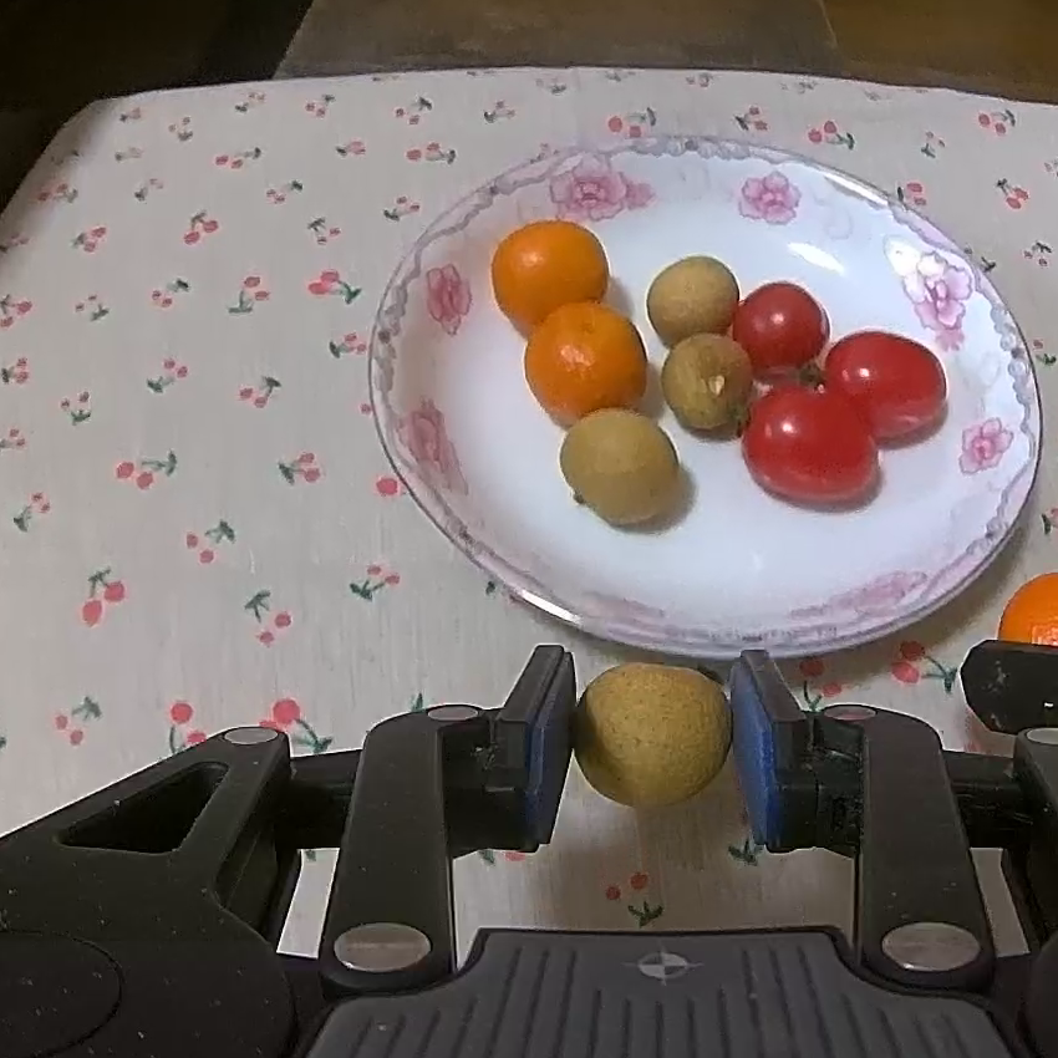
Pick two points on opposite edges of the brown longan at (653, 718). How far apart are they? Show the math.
Actual size: about 2.4 cm
Edge pixels: (653, 664), (653, 809)
Apparent size = 809 - 664 = 145 px
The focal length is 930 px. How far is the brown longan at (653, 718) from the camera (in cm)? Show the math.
Depth = focal length * actual size / apparent size = 930 * 2.4 / 145 = 15.4 cm
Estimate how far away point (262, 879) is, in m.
0.08
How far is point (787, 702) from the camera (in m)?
0.12
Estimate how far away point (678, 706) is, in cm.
14.5
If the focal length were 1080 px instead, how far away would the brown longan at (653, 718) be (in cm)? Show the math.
Depth = focal length * actual size / apparent size = 1080 * 2.4 / 145 = 17.9 cm
